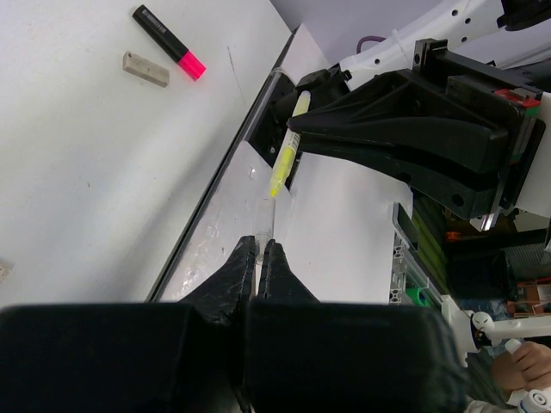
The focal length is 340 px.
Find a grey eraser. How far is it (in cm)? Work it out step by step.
Pixel: (139, 66)
Edge pixels: (123, 59), (168, 81)
Size in the image = sqrt((168 - 123)**2 + (81 - 59)**2) = 50 px
Actual size ~ 5.6 cm
Depth = focal length * actual size / size in the image = 340 * 5.6 / 50 = 38.1 cm
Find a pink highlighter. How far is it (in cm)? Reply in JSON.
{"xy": [146, 19], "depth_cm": 41.2}
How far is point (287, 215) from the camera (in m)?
0.559
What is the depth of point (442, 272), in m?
3.879
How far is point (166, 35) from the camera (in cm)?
42.7
